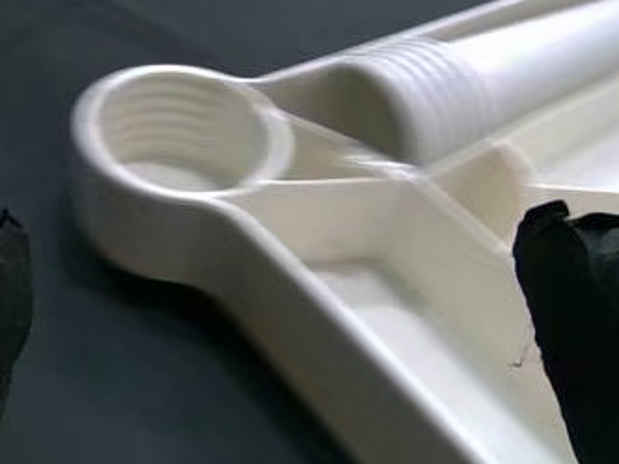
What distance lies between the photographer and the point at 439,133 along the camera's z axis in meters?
0.200

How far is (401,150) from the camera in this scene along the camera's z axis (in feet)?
0.652

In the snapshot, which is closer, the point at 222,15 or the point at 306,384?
the point at 306,384

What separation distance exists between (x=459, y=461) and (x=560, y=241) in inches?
2.53

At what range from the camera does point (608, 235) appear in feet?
0.300

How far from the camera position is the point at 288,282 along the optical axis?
0.168 m

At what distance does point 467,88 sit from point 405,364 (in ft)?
0.260

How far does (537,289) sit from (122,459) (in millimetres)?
99

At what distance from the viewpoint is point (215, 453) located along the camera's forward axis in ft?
0.550

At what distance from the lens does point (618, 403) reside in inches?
3.37

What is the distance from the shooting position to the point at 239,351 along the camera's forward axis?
0.187 metres

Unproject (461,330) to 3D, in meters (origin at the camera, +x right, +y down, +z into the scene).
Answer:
(0.037, 0.024, 0.194)

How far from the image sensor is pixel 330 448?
0.176 metres

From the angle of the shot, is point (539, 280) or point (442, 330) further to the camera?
point (442, 330)

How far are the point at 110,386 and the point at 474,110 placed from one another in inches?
4.74

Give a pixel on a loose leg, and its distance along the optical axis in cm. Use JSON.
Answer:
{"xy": [582, 47], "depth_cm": 26.3}

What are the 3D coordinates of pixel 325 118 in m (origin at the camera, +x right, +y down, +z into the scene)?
(0.004, -0.032, 0.215)
